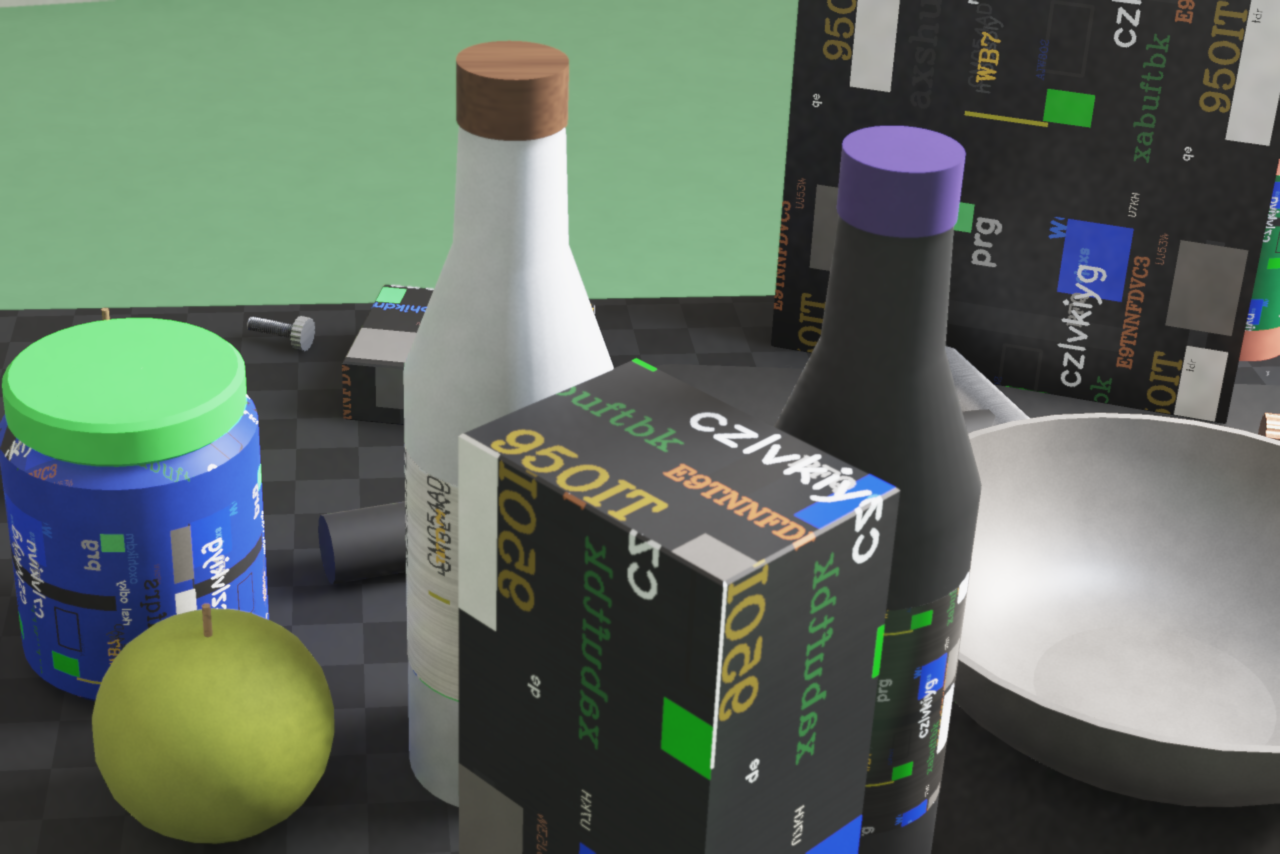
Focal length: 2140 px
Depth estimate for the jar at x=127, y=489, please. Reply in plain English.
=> It's about 648 mm away.
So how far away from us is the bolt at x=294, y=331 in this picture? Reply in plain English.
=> Roughly 906 mm.
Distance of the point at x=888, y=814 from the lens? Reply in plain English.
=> Somewhere near 591 mm.
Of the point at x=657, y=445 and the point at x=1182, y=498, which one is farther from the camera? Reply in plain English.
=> It would be the point at x=1182, y=498.
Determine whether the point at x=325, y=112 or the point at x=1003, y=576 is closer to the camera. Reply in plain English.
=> It looks like the point at x=1003, y=576 is nearer.
